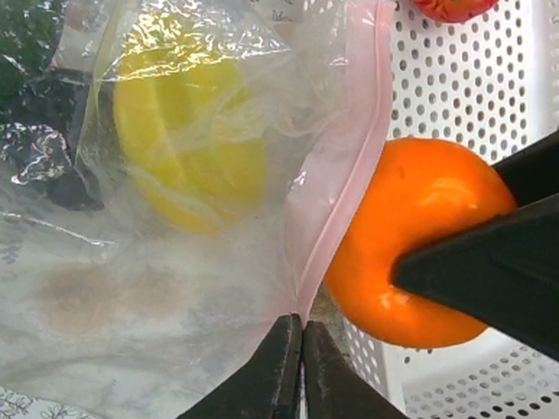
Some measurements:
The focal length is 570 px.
If the white basket near (488, 84) were pushed a little toward the left edge of the frame, would it get farther from the centre?
no
Turning the image 90 degrees clockwise, in which half would the yellow-green fruit near (191, 136) land, bottom or top?
top
If this photo were placed immediately to the right of another photo, would the white basket near (488, 84) be closer to the join than to this photo's outer edge?
no
